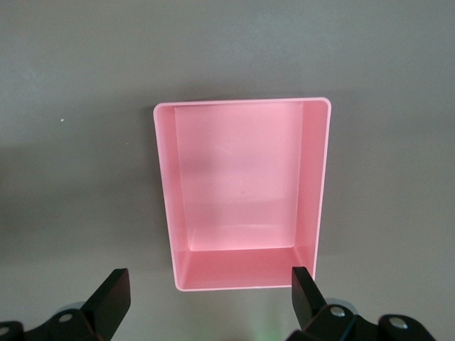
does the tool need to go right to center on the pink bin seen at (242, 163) Yes.
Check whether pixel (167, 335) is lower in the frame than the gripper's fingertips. Yes.
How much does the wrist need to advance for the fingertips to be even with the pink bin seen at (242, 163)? Approximately 34 cm.
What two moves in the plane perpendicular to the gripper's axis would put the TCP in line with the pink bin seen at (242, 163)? 4 cm right and 4 cm up.
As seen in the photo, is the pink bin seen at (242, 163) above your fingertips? Yes.
